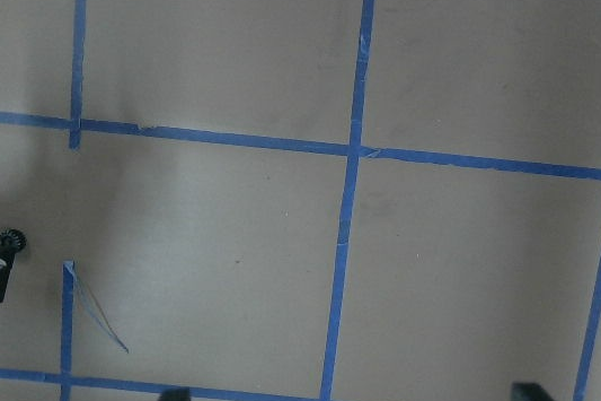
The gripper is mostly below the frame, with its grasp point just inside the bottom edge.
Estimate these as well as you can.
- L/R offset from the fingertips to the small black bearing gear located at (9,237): 11.0in left
